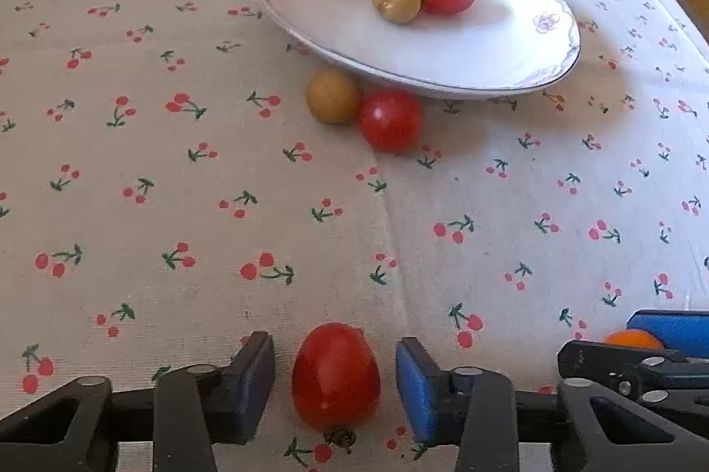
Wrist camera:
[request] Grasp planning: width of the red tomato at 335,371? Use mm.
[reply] It's about 25 mm across.
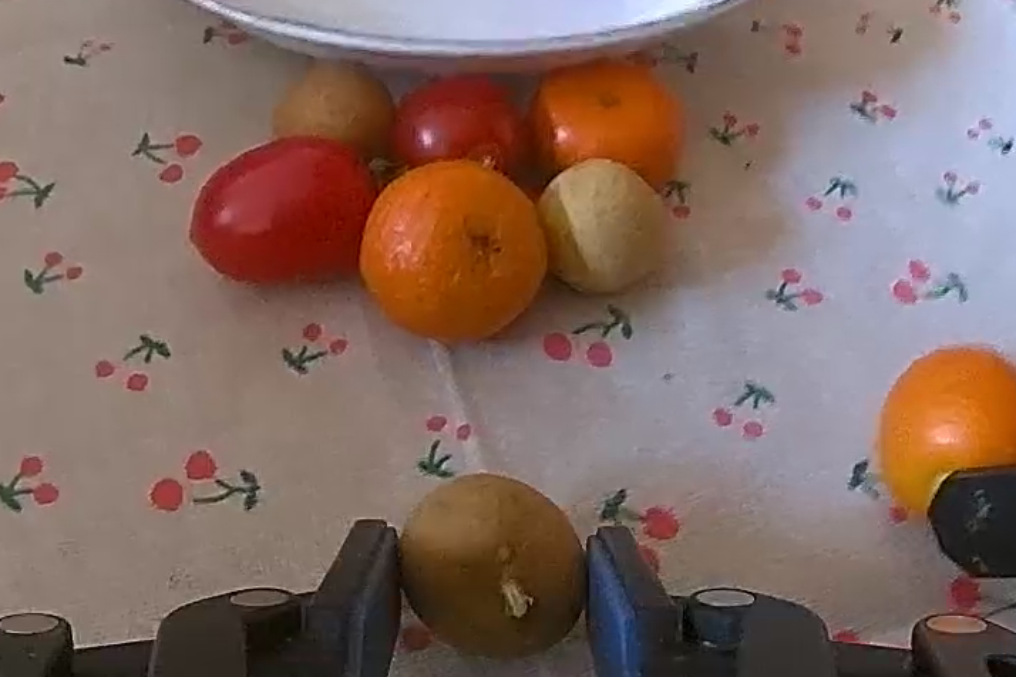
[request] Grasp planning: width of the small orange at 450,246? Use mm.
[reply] It's about 34 mm across.
